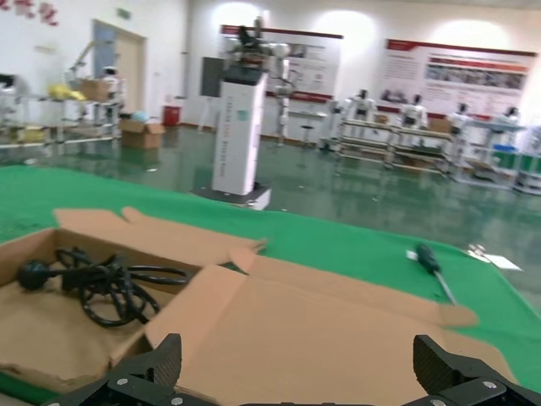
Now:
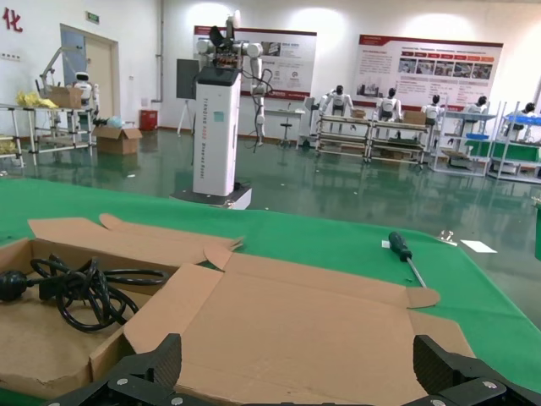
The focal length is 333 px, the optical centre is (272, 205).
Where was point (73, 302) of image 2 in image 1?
[94, 295]
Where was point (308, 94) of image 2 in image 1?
[330, 97]
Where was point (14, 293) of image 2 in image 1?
[37, 283]
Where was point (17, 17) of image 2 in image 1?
[54, 11]
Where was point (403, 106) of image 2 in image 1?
[428, 114]
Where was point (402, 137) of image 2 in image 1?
[426, 145]
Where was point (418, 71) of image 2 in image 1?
[446, 78]
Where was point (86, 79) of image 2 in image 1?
[114, 73]
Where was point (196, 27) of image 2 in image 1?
[223, 26]
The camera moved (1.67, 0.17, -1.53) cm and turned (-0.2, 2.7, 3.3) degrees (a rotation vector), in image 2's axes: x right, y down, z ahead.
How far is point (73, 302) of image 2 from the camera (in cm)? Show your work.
Match in image 1: (94, 295)
Lens distortion: small
Corrected for the turn = (94, 295) rotated by (0.2, -2.7, -3.3) degrees = (79, 307)
Parallax in x = 79 - 73 = 6 px, too small to triangulate
Estimated depth ≈ 41.8 cm
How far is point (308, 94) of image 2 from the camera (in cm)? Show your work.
Match in image 1: (330, 97)
Lens distortion: small
Corrected for the turn = (330, 97) rotated by (0.2, -2.7, -3.3) degrees = (308, 94)
Parallax in x = 308 - 308 = 0 px, too small to triangulate
Estimated depth ≈ 652.3 cm
